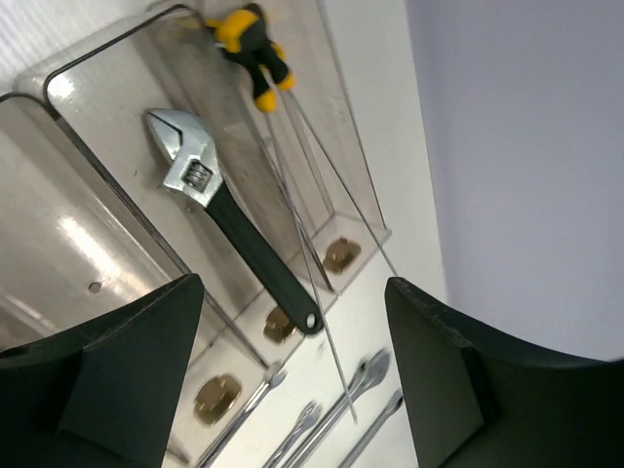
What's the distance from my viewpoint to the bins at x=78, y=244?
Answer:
The estimated depth of the bins at x=78, y=244 from the camera is 218mm.
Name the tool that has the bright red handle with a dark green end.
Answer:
No tool has a bright red handle; the wrench's handle is dark green or black.
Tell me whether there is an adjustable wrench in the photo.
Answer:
Yes, there is an adjustable wrench.
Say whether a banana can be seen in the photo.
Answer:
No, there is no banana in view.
